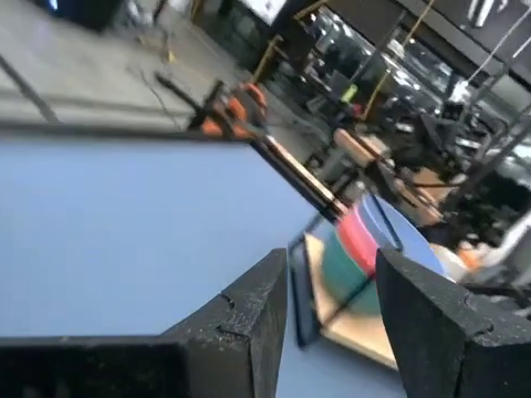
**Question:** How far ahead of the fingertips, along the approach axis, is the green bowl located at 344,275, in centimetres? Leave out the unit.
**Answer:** 29.1

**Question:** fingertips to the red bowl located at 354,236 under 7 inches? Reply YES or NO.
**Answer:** NO

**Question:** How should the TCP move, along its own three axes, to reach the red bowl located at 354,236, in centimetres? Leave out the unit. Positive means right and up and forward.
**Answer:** 5.6, -13.4, 30.5

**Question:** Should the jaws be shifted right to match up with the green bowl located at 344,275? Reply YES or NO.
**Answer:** YES

